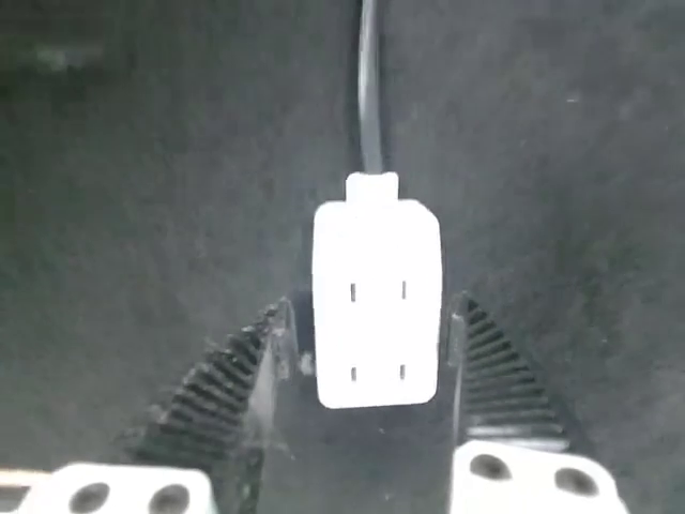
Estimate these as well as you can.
Question: What is the distance between the camera and the surface at (186,453)? Tell me briefly.
Answer: The z-distance from the camera to the surface at (186,453) is 3 inches.

Question: From where the camera is, is the surface at (535,124) the more distant one compared to the surface at (602,495)?
Answer: Yes.

Question: distance camera the surface at (139,101)
Tell me briefly.
Answer: The surface at (139,101) appears at a camera distance of 4 inches.

Question: Where along the depth axis is the surface at (115,312), counting from the camera? Tell me briefly.
Answer: The camera is separated from the surface at (115,312) by 5 inches.

Question: please estimate depth for the surface at (206,266)
Tell me briefly.
Answer: The distance between the lens and the surface at (206,266) is 5 inches.

Question: What's the range from the camera to the surface at (127,214)? Tell me briefly.
Answer: The camera sees the surface at (127,214) at a depth of 5 inches.

